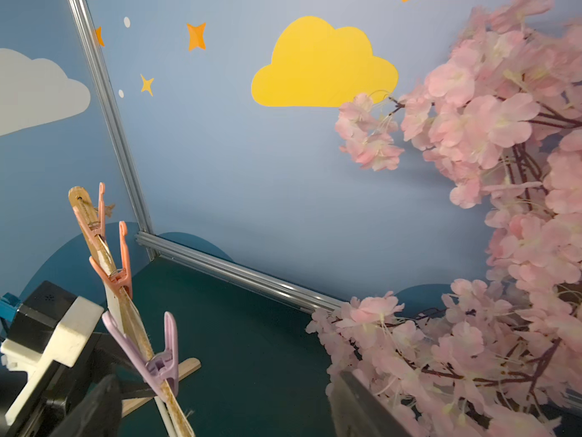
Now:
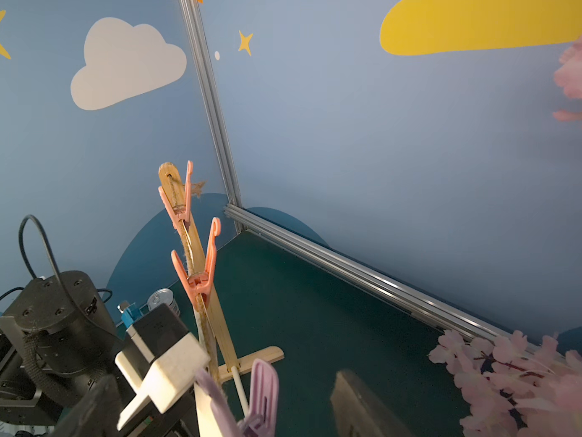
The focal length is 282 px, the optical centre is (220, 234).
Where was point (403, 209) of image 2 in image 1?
[284, 223]
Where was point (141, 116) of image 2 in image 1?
[43, 146]
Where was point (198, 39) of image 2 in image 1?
[101, 78]
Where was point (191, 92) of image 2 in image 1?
[96, 125]
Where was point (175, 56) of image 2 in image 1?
[78, 91]
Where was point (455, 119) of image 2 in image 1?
[307, 153]
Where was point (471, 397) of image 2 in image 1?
[335, 354]
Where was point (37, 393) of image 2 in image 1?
moved
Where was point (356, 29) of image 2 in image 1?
[234, 84]
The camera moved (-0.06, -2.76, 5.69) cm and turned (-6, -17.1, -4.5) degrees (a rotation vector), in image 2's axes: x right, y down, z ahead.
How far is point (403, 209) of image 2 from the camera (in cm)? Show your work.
Same point in image 1: (284, 223)
Lens distortion: small
Without the rotation = (284, 223) rotated by (6, 17.1, 4.5) degrees = (385, 199)
Parallax in x = 385 − 403 = -18 px
Pixels from centre = 385 − 220 = 165 px
Depth = (focal length × move right − pixels from centre × move ahead) / parallax = (282 × (-0.06) − 165 × 5.69) / (-18) = (-16.92 − 938.85) / (-18) = -955.77 / (-18) = 53.1 cm
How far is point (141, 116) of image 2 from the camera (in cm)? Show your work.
Same point in image 1: (43, 146)
Lens distortion: small, but non-square pixels can throw off triangulation
Depth ≈ 72.6 cm
